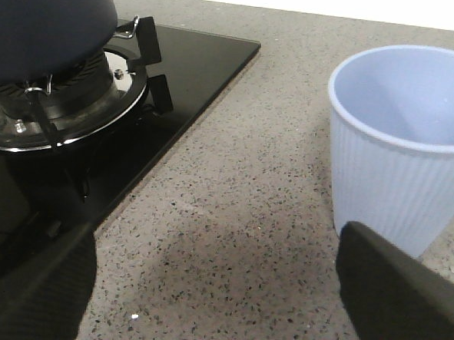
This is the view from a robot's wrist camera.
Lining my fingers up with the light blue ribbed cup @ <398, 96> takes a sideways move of 9.8cm right.
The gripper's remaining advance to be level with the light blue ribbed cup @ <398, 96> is 10.6cm.
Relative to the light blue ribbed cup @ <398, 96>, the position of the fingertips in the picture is lower.
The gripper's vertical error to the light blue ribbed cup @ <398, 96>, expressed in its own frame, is 2.4cm up.
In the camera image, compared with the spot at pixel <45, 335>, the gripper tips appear higher.
